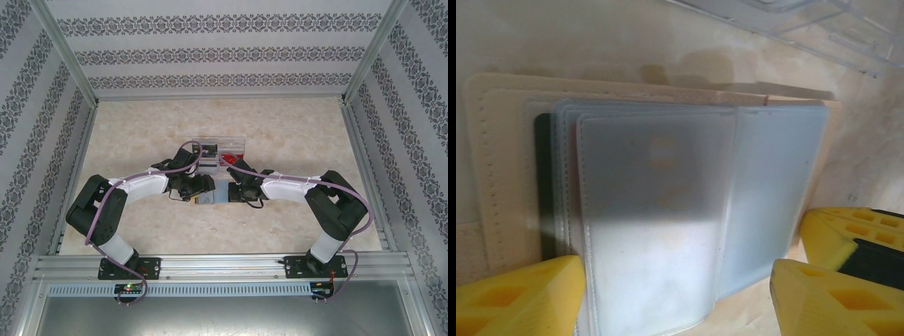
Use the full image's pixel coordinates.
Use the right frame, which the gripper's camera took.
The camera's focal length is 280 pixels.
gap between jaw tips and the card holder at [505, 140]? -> 6.7 cm.
